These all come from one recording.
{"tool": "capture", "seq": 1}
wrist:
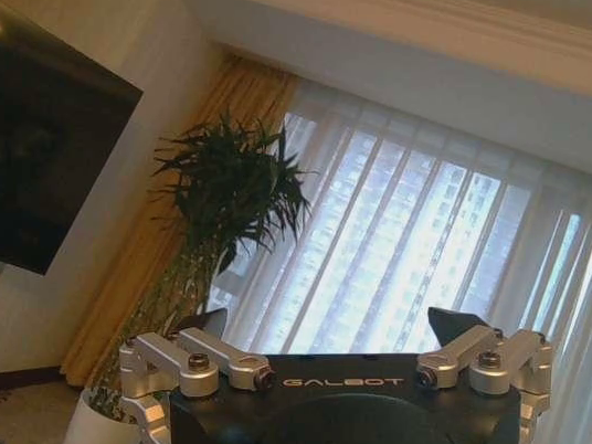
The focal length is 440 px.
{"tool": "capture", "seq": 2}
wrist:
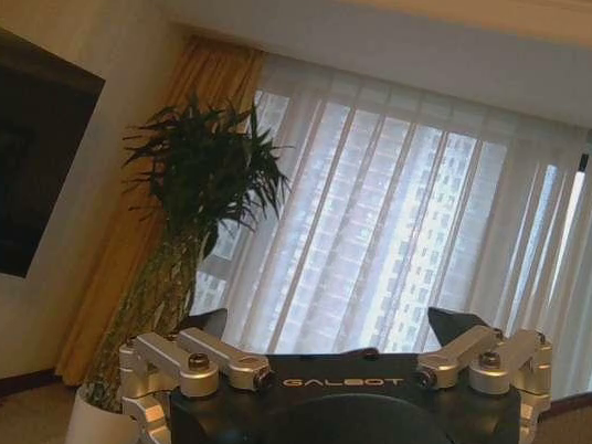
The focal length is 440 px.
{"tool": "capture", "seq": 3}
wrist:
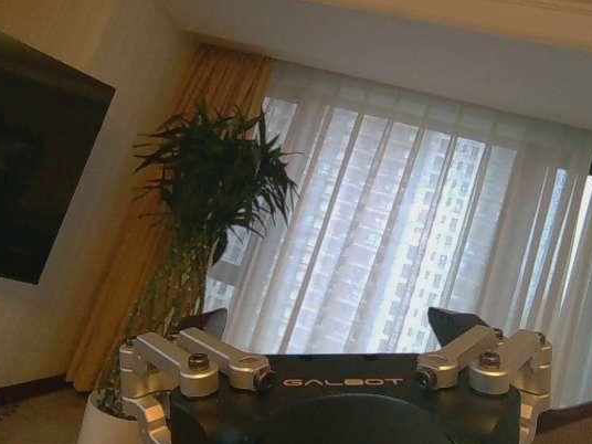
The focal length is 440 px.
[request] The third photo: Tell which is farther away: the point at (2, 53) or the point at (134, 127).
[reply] The point at (134, 127)
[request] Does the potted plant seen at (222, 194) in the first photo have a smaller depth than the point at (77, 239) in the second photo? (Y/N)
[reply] Y
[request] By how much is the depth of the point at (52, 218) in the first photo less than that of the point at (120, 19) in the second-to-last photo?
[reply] 1.1 feet
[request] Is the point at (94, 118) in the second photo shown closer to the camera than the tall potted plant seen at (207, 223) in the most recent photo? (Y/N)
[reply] N
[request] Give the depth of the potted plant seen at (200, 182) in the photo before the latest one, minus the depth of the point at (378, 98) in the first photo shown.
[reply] -1.9 feet
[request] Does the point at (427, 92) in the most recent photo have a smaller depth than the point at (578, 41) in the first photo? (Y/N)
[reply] N
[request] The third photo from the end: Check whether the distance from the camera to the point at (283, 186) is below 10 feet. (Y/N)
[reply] Y
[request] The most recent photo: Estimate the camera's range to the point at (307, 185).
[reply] About 8.8 feet
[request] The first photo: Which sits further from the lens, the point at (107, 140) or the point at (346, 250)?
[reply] The point at (346, 250)
